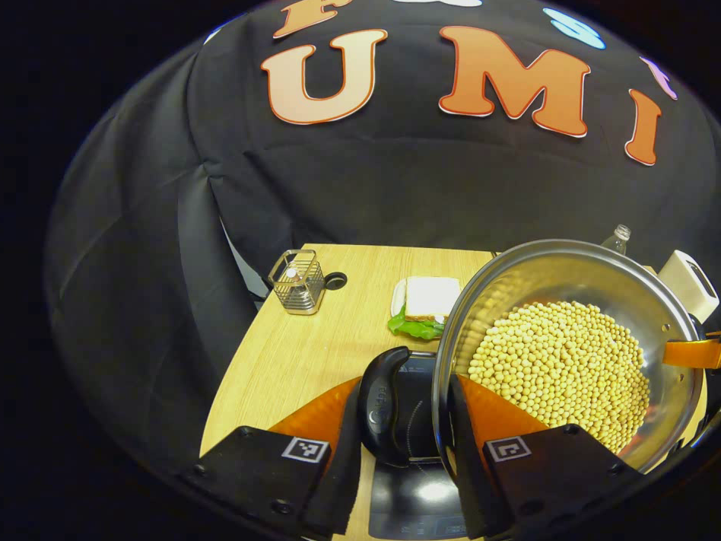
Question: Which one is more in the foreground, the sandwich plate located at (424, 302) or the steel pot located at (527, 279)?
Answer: the steel pot

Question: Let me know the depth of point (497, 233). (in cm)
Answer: 53.4 centimeters

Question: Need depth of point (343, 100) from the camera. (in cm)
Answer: 36.9 centimeters

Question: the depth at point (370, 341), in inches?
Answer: 15.0 inches

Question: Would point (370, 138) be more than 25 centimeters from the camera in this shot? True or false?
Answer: true

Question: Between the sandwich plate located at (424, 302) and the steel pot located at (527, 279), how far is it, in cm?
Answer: 22.5 centimeters

